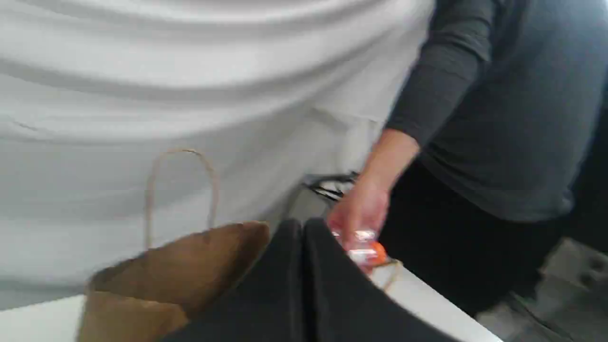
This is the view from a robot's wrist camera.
depth reading for pixel (328, 17) (cm)	128
Distance (pixel (265, 165), pixel (327, 200)) (cm)	28
pixel (260, 147) observed depth (cm)	143
camera range to pixel (327, 200) (cm)	159
measured distance pixel (230, 83) to pixel (328, 17) (cm)	36
3D dist pixel (340, 72) to pixel (99, 49) (cm)	78
pixel (340, 72) depth from viewpoint (cm)	147
